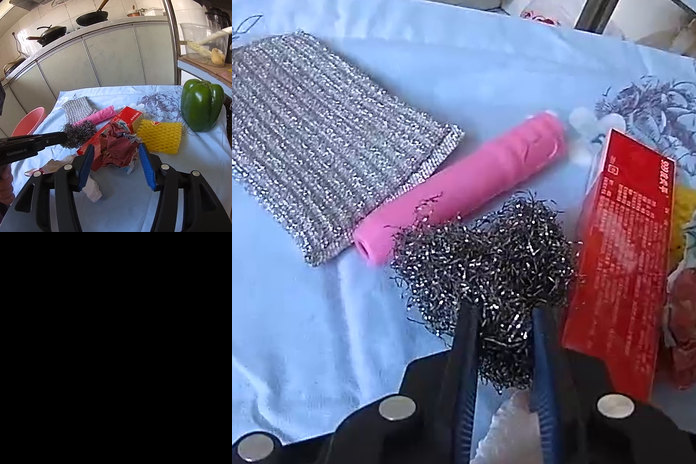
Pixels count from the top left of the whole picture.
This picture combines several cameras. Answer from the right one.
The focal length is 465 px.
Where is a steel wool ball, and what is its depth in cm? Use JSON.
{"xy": [489, 266], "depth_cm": 15.4}
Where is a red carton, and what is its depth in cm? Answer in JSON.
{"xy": [624, 251], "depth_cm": 18.7}
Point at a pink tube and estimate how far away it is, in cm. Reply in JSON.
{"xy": [464, 183], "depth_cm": 19.0}
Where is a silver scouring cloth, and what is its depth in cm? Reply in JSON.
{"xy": [306, 130], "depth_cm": 19.3}
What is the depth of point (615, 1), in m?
0.550
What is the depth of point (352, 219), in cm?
17.9
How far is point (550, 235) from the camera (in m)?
0.168
